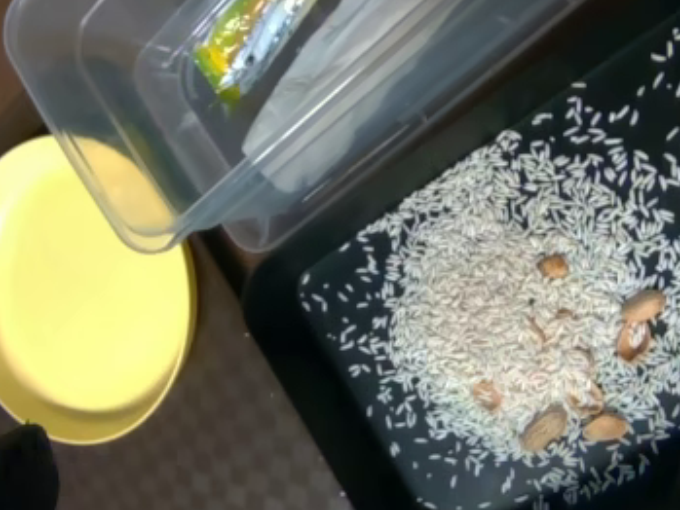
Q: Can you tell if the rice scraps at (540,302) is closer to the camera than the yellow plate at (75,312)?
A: yes
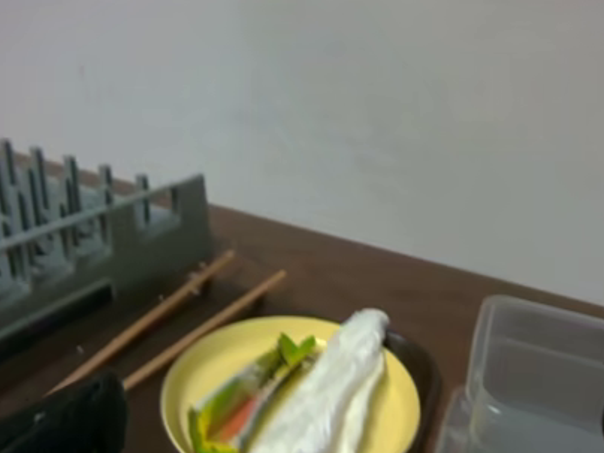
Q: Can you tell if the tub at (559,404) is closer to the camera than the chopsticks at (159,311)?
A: yes
